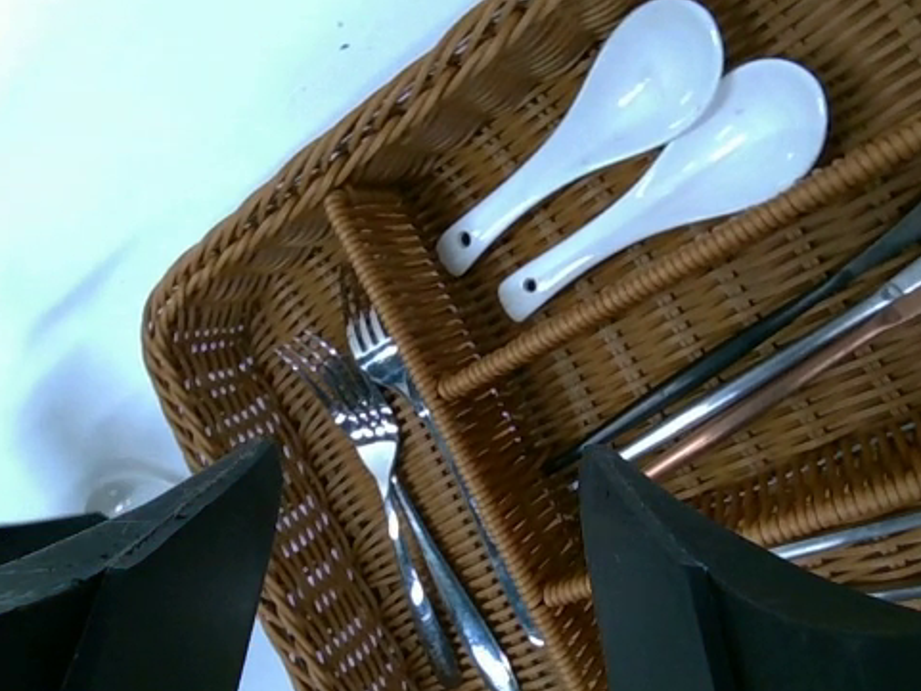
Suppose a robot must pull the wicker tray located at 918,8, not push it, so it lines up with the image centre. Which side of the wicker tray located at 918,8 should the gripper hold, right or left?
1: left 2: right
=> 1
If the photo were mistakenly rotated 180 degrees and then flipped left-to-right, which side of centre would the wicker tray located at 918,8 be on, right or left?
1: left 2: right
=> 2
